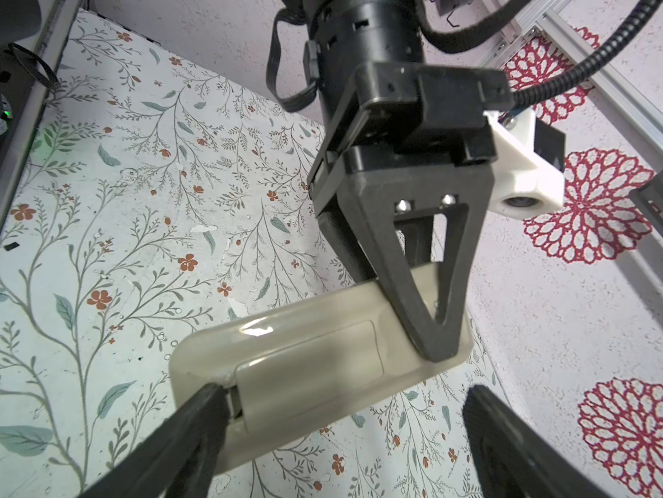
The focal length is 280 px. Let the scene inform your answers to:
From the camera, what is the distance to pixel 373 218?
10.6cm

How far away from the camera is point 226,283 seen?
0.322m

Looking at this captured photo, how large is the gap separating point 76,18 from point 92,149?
21.3 centimetres

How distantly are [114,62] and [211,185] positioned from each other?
19.9cm

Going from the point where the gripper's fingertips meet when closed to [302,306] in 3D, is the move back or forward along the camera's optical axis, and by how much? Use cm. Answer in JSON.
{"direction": "forward", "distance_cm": 1.9}

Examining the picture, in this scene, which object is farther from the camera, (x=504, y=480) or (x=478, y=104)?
(x=478, y=104)

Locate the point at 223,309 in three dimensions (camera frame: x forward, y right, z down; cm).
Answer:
(30.6, -11.5, 6.0)

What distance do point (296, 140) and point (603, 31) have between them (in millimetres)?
630

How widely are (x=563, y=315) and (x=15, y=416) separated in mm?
745

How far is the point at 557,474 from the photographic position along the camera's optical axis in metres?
0.058

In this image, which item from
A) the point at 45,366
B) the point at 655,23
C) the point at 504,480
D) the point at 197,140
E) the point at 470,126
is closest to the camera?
the point at 504,480

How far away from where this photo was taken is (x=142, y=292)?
270 millimetres

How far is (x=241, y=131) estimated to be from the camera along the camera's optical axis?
1.508 ft

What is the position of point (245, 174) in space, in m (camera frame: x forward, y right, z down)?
(0.418, -0.127, -0.104)

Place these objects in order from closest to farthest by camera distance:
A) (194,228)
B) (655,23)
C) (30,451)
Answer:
(30,451), (194,228), (655,23)

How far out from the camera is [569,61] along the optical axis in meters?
0.556

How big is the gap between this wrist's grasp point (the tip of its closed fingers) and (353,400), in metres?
0.022

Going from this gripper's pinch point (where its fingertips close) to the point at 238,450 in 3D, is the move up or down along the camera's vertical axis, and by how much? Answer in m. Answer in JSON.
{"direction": "down", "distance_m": 0.019}

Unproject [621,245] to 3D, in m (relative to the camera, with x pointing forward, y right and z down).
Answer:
(0.471, 0.522, -0.006)

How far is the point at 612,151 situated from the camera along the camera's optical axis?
48.9 cm

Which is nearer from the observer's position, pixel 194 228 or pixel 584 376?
pixel 194 228

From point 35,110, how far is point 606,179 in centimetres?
84.0

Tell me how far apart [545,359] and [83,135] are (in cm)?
80.5

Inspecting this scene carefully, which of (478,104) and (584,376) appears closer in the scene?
(478,104)

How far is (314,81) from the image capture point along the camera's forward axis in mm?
137

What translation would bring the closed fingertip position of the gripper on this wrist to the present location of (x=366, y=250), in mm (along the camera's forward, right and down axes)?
(20, 11, -48)

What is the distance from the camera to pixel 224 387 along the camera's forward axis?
100 mm
